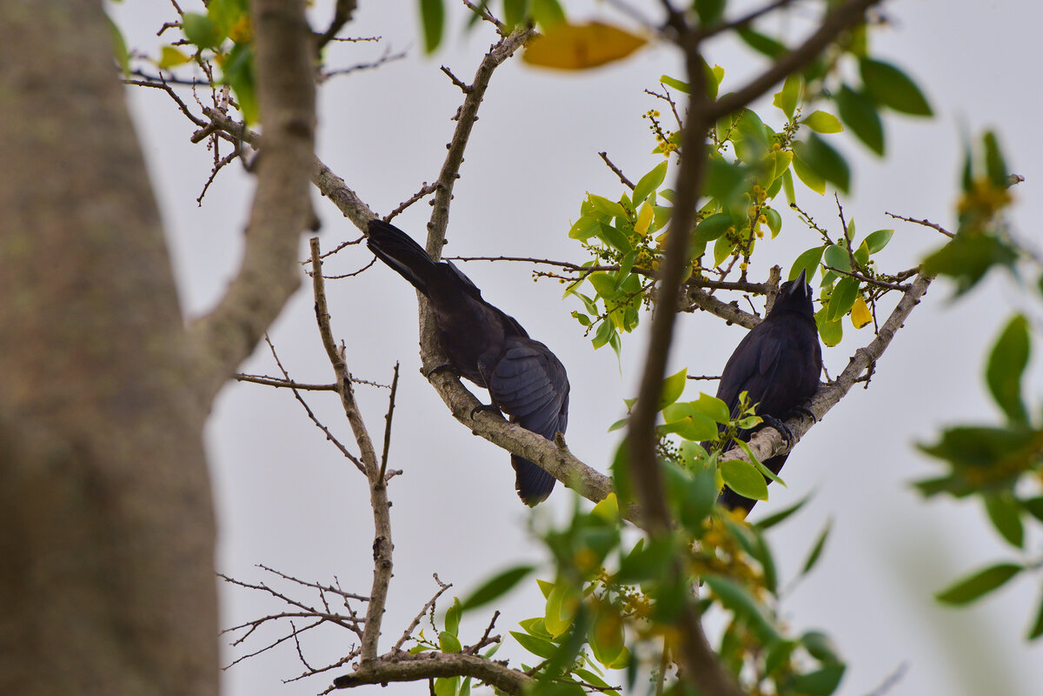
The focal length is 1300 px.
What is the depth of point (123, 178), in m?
0.789
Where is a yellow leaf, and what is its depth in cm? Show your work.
Position in the image: (581, 46)
Edges: (525, 51), (646, 40)
Size in the image = sqrt((646 - 525)^2 + (51 - 40)^2) = 121 px
True size ≈ 7.5 cm
Depth = focal length * true size / size in the image = 1300 * 7.5 / 121 = 80.6 cm
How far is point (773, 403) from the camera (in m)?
1.799
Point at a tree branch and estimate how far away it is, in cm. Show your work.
Position in the image: (369, 465)
Edges: (316, 237), (375, 657)
Size in the image = sqrt((375 - 316)^2 + (657 - 237)^2) = 424 px
True size ≈ 40.1 cm
Depth = focal length * true size / size in the image = 1300 * 40.1 / 424 = 122.9 cm
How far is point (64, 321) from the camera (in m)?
0.763
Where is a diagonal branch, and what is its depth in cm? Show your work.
Position in the image: (840, 384)
Edges: (721, 459), (930, 280)
Size in the image = sqrt((930 - 721)^2 + (459 - 280)^2) = 275 px
True size ≈ 33.3 cm
Depth = focal length * true size / size in the image = 1300 * 33.3 / 275 = 157.4 cm
